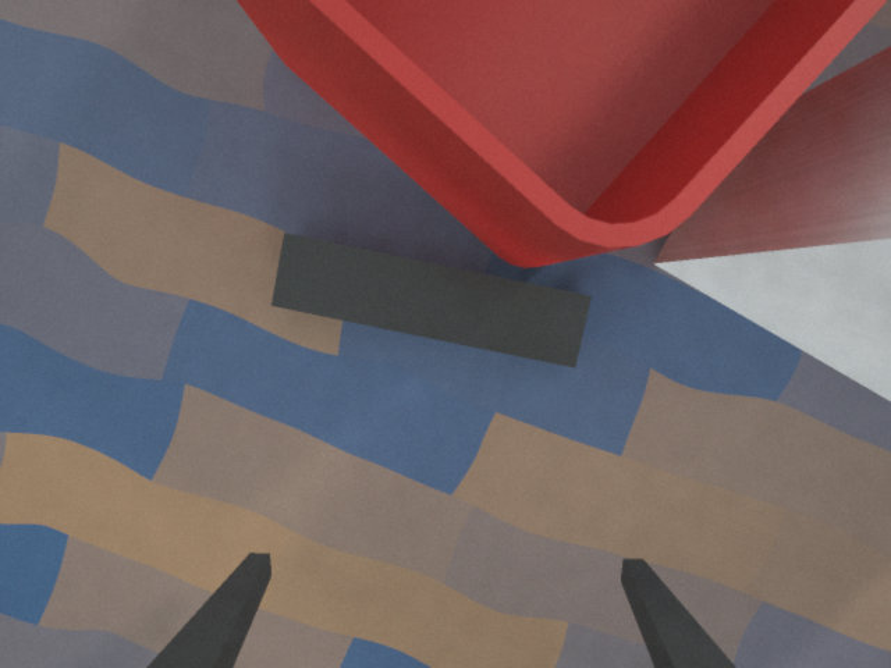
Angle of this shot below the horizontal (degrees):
85
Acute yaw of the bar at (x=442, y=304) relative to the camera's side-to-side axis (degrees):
12
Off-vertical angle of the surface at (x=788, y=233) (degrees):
0
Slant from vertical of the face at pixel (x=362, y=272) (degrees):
90
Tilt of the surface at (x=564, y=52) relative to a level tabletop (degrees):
0
